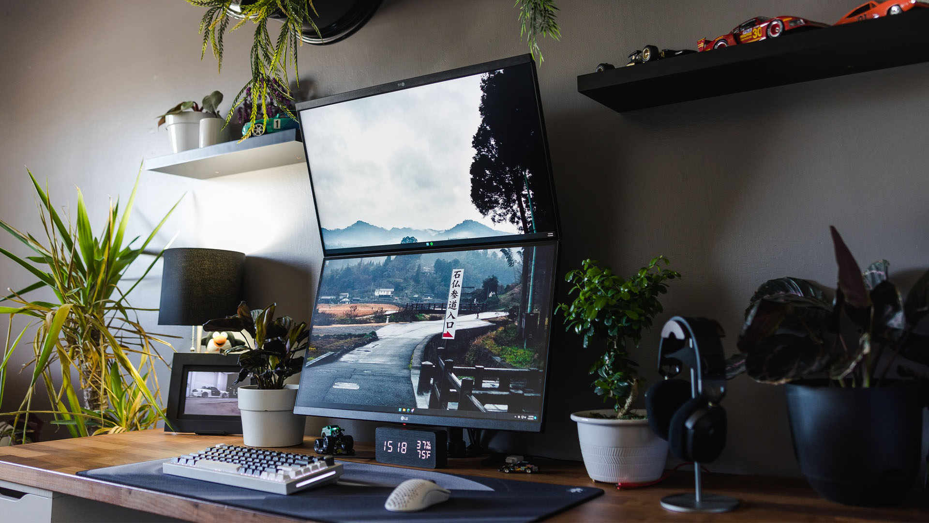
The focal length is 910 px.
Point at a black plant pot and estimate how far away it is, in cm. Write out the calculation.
Pixel: (858, 439)
Endpoints: (789, 416), (920, 460)
Apparent size = sqrt((920 - 789)^2 + (460 - 416)^2) = 138 px
True size ≈ 19.4 cm
Depth = focal length * true size / apparent size = 910 * 19.4 / 138 = 127.9 cm
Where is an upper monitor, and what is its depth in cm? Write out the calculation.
Pixel: (431, 161)
Endpoints: (310, 176), (546, 146)
Apparent size = sqrt((546 - 310)^2 + (176 - 146)^2) = 238 px
True size ≈ 47.5 cm
Depth = focal length * true size / apparent size = 910 * 47.5 / 238 = 181.6 cm
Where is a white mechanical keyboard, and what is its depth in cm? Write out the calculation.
Pixel: (256, 469)
Endpoints: (163, 463), (340, 473)
Apparent size = sqrt((340 - 163)^2 + (473 - 463)^2) = 177 px
True size ≈ 29.1 cm
Depth = focal length * true size / apparent size = 910 * 29.1 / 177 = 149.6 cm
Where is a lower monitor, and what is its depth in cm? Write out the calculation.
Pixel: (434, 337)
Endpoints: (307, 356), (551, 320)
Apparent size = sqrt((551 - 307)^2 + (356 - 320)^2) = 247 px
True size ≈ 47.7 cm
Depth = focal length * true size / apparent size = 910 * 47.7 / 247 = 175.7 cm
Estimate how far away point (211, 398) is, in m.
2.05
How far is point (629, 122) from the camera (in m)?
1.72
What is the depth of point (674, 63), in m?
1.52
